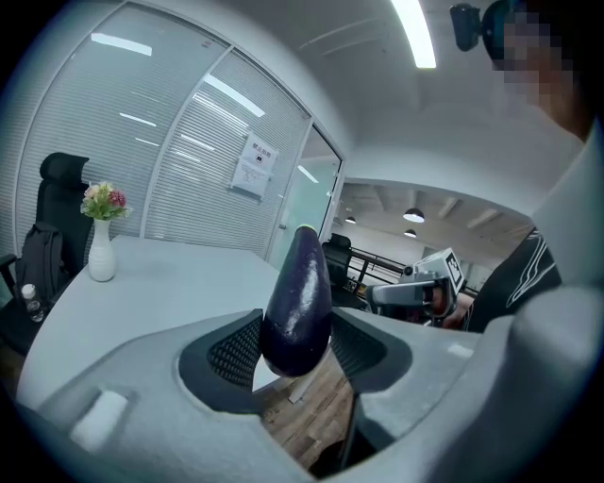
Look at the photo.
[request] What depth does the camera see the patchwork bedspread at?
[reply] not in the image
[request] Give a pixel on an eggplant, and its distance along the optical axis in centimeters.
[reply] 296,302, 9.1 cm
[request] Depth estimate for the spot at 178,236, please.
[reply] 84.1 cm
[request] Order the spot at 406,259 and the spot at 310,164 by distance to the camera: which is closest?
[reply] the spot at 310,164
